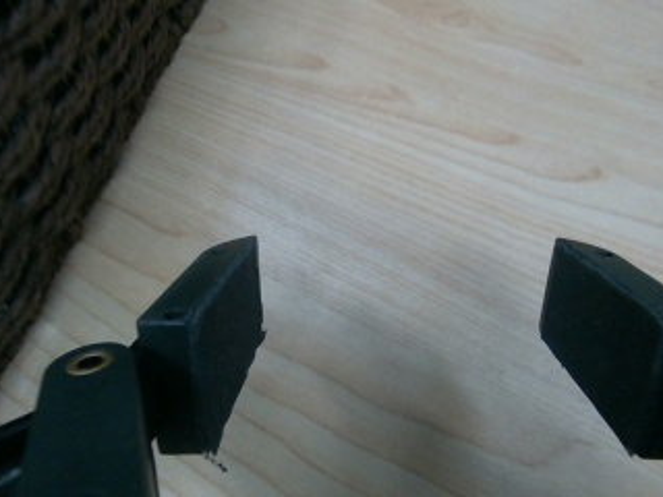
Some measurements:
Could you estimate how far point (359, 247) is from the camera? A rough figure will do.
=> approximately 0.15 m
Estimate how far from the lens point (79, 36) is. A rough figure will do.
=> approximately 0.13 m
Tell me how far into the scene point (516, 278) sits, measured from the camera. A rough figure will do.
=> approximately 0.14 m
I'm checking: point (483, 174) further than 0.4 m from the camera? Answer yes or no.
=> no
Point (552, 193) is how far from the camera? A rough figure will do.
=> approximately 0.16 m
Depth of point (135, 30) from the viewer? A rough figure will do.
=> approximately 0.16 m
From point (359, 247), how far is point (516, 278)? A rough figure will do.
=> approximately 0.05 m
